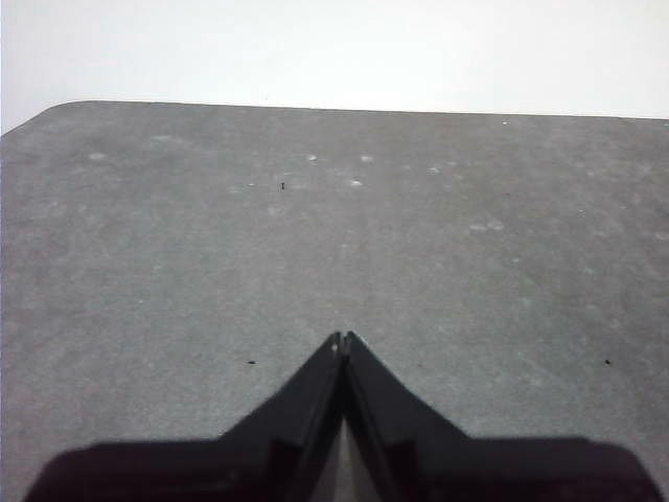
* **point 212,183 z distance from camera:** 49.4 cm
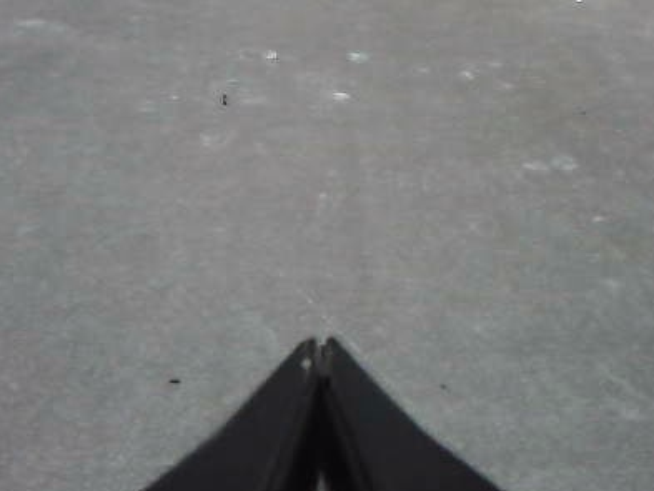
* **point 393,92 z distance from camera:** 51.3 cm
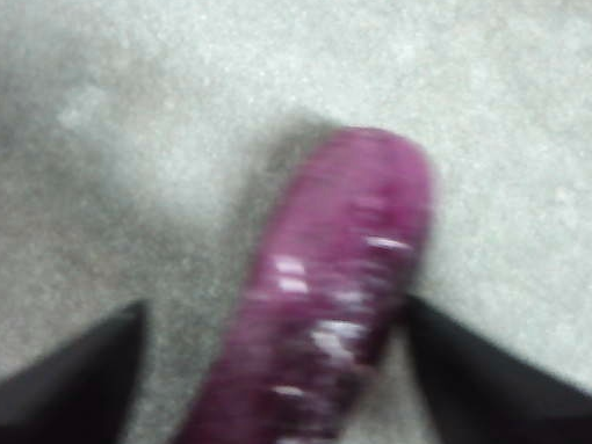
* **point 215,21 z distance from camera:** 16.5 cm
